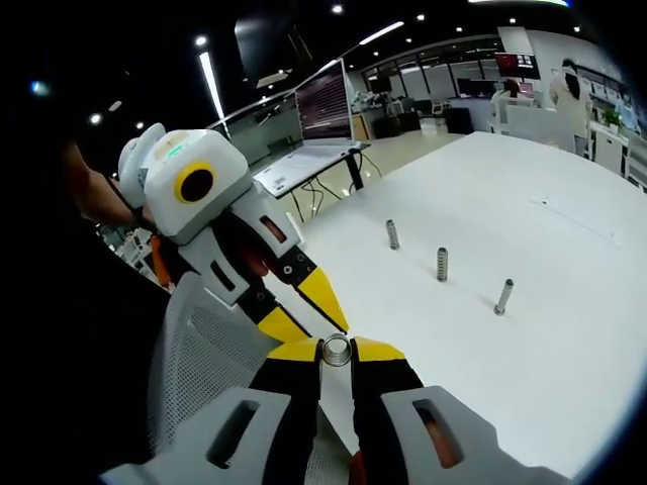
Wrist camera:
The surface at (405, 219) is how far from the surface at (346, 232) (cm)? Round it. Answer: 14 cm or so.
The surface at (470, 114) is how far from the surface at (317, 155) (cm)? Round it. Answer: 432 cm or so.
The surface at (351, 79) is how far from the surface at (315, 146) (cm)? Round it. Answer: 578 cm or so.
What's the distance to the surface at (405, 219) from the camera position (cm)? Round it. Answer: The surface at (405, 219) sits about 44 cm away.
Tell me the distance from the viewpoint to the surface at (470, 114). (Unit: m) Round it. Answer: The camera is 2.93 m from the surface at (470, 114).
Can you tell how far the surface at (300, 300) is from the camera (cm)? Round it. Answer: 37 cm from the camera.
